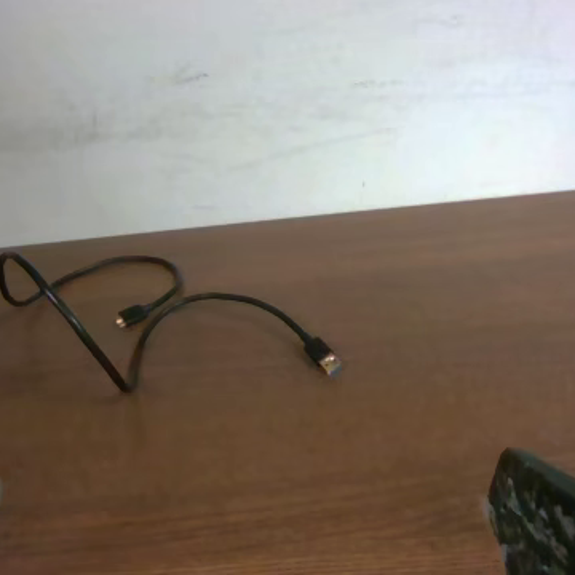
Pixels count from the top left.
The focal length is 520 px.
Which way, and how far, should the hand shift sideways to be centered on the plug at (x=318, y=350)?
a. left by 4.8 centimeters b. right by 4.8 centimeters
b.
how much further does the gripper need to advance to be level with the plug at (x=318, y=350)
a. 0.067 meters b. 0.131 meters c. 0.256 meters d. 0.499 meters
c.
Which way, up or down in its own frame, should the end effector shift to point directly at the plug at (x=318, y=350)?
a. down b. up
a.
